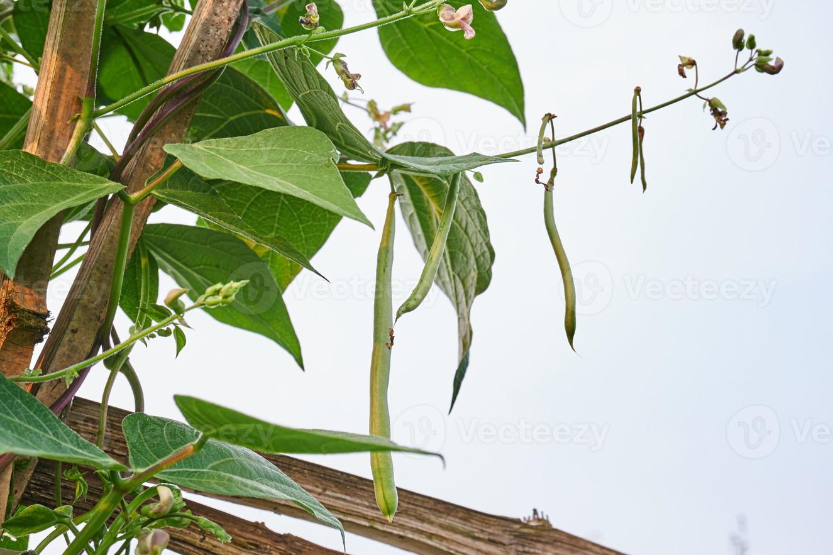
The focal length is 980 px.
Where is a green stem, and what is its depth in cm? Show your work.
Location: (619, 120)
Opposite edges: (499, 157), (749, 66)
Apparent size = sqrt((749 - 499)^2 + (157 - 66)^2) = 266 px
Physical size ≈ 12.4 cm
Distance = focal length * physical size / apparent size = 980 * 12.4 / 266 = 45.7 cm
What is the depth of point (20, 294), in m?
0.42
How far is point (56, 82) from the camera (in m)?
0.45
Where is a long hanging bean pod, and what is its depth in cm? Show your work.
Location: (383, 367)
Opposite edges: (383, 513), (393, 192)
Apparent size = sqrt((393 - 383)^2 + (513 - 192)^2) = 321 px
Physical size ≈ 14.5 cm
Distance = focal length * physical size / apparent size = 980 * 14.5 / 321 = 44.3 cm
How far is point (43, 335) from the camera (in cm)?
43.3
